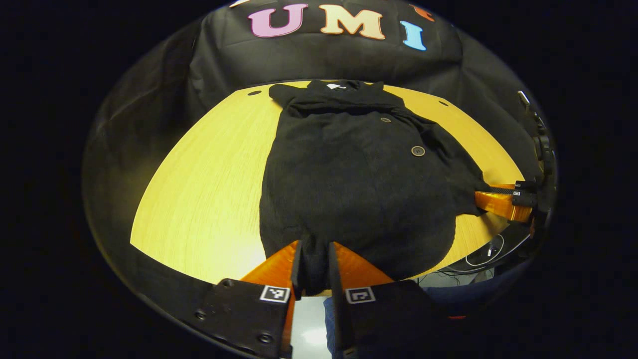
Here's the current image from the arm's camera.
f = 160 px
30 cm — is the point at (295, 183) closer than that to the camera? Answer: yes
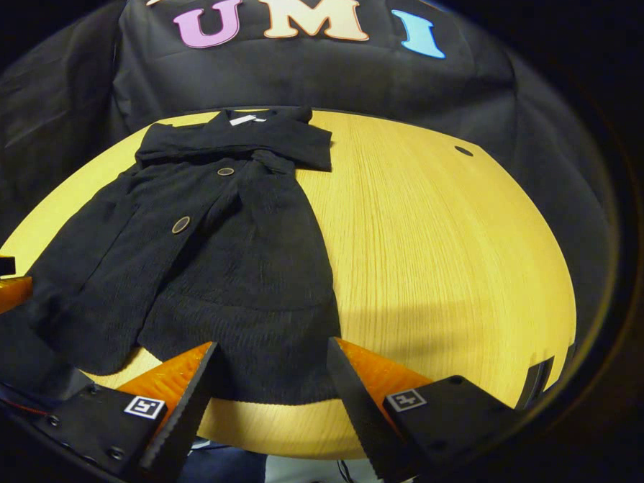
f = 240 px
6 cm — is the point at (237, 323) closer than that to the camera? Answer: no
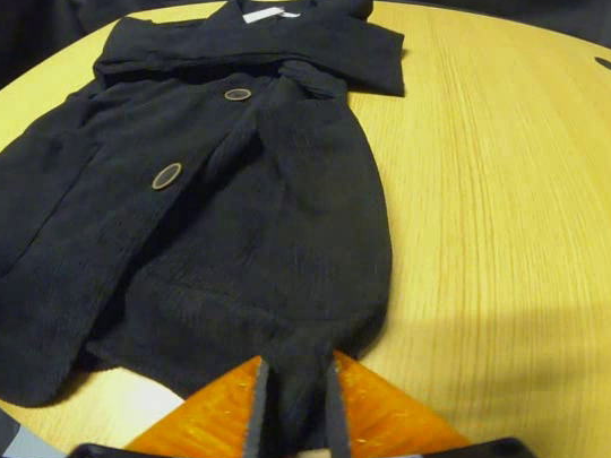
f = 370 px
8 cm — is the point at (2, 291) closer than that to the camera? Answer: no
